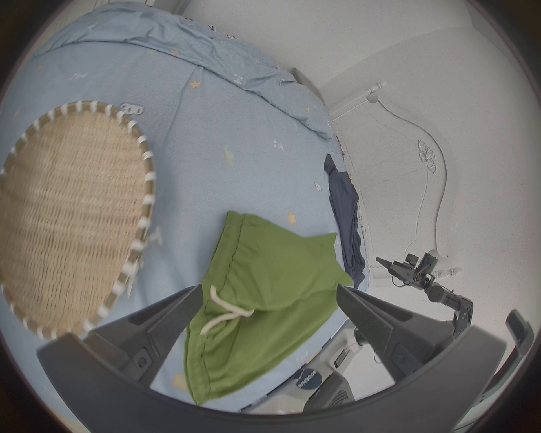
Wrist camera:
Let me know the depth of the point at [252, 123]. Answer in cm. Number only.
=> 39
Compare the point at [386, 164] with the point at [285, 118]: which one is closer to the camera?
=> point at [285, 118]
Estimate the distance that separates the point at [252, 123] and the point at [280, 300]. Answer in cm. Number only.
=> 46
